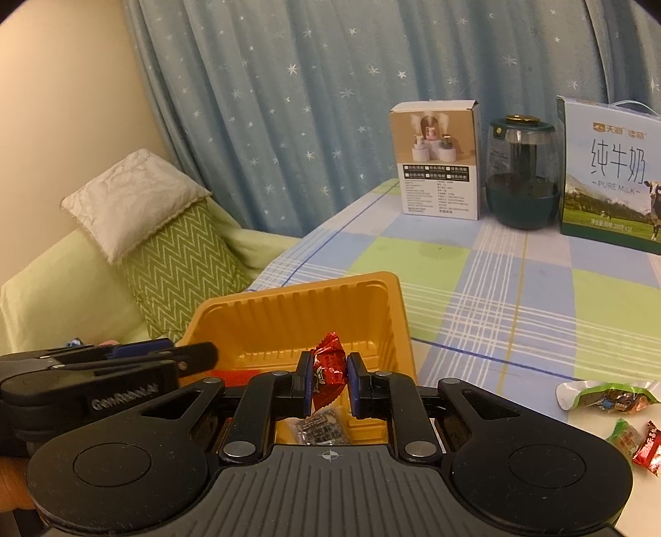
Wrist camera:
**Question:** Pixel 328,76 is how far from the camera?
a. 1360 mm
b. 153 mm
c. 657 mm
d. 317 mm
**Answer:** c

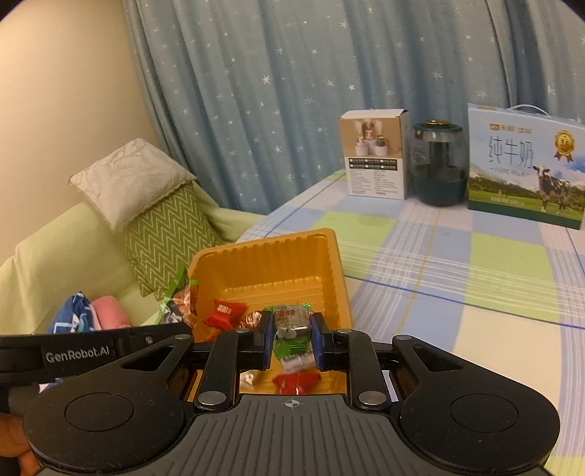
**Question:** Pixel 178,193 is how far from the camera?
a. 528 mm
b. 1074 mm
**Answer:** b

